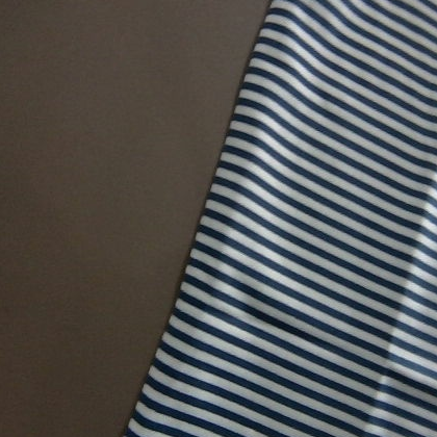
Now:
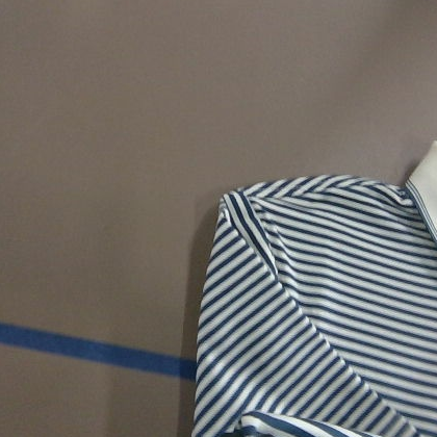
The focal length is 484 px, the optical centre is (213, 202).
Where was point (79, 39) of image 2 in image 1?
out of view
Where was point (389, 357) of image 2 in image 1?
out of view
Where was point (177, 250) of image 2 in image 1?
out of view
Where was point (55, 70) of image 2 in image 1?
out of view
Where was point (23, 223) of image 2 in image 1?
out of view
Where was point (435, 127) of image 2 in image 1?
out of view
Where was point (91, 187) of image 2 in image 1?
out of view
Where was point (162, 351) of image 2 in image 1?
out of view
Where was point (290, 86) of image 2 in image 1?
out of view
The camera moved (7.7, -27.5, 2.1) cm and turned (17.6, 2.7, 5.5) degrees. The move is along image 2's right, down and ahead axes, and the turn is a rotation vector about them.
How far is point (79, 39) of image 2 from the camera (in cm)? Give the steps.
Same point in image 1: out of view, so can't triangulate
Depth ≈ 32.4 cm
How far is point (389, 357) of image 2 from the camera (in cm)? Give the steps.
Same point in image 1: out of view, so can't triangulate
Depth ≈ 28.3 cm
